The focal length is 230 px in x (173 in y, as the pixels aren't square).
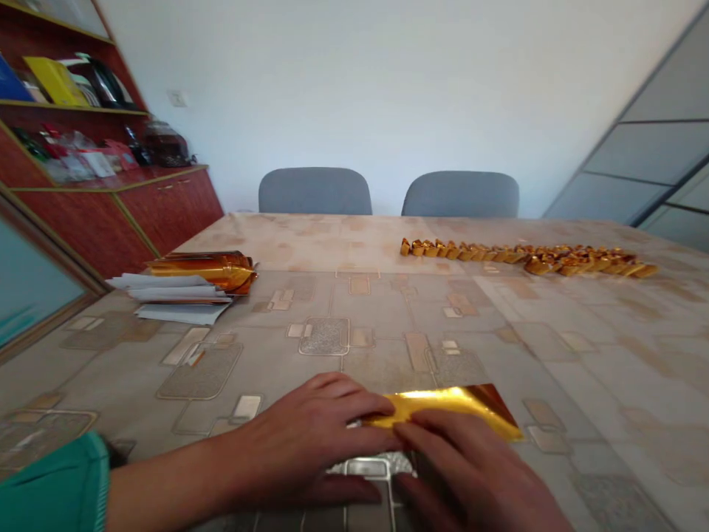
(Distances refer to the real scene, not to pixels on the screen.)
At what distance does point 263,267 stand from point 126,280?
8.08 inches

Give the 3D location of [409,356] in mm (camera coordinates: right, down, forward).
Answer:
(70, 154, 302)

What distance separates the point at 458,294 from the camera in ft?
1.39

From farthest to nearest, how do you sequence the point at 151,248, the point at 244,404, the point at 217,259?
the point at 151,248
the point at 217,259
the point at 244,404

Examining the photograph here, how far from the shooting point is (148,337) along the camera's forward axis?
313 mm

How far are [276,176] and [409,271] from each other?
2.134 ft

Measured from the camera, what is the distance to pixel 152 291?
32.6 cm

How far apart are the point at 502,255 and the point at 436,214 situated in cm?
36.0

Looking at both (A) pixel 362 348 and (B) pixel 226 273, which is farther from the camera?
(B) pixel 226 273

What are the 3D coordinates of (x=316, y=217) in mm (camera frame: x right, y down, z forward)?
(-122, -206, 742)

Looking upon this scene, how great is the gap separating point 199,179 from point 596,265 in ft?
6.35

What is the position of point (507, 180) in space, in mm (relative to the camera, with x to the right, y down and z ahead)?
(527, -393, 812)

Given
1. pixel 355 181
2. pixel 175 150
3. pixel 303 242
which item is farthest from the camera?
pixel 175 150

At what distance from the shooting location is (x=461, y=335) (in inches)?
13.36

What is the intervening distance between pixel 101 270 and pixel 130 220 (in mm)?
572

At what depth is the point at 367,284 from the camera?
44.0 centimetres

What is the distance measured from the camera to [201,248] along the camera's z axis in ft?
1.75

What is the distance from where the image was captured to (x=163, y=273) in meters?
0.41

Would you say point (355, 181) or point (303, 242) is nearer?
point (303, 242)

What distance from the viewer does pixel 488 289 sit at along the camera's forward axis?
1.446 ft

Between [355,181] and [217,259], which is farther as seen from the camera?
[355,181]

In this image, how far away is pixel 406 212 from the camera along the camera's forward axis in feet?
2.74

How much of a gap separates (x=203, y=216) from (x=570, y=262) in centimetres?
187.3
